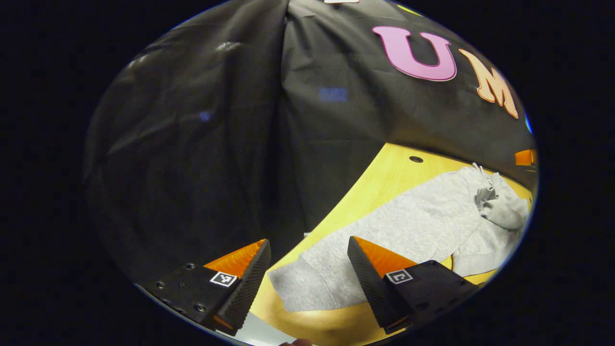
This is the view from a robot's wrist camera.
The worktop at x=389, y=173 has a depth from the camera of 0.368 m.
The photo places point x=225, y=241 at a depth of 0.398 m.
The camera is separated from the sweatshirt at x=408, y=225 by 0.202 m.
